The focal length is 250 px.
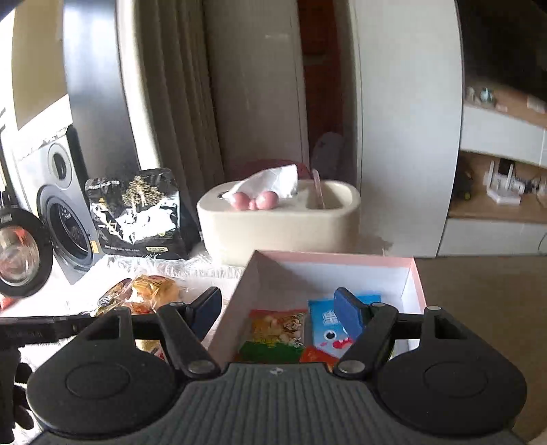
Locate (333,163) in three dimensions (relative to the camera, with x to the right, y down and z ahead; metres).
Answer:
(0.271, -0.319, 1.170)

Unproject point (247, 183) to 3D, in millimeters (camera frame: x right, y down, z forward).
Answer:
(-41, -67, 362)

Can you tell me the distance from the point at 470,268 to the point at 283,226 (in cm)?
122.5

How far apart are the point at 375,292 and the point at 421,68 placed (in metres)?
0.893

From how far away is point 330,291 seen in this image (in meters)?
0.310

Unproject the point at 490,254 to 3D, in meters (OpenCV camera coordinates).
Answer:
(1.170, 0.127, 1.029)

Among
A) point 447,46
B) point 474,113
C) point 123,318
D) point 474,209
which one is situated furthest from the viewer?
point 474,209

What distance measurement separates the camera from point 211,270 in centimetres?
38.3

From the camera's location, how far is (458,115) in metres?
0.743

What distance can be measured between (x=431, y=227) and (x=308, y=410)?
48.16 inches

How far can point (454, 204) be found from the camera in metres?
1.032

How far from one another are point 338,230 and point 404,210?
2.829 ft

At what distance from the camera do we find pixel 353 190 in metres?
0.369

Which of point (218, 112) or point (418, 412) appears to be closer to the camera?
point (418, 412)

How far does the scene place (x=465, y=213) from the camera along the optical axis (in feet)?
3.198

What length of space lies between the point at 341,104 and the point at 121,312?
1.222 meters

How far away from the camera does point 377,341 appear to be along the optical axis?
0.217 feet

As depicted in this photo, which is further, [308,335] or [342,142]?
[342,142]

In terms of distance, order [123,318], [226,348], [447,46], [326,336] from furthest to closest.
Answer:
[447,46]
[326,336]
[226,348]
[123,318]

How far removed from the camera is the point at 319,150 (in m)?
1.170

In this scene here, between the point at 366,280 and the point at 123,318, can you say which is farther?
the point at 366,280

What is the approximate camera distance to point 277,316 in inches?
11.00

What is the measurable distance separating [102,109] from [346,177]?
1019mm
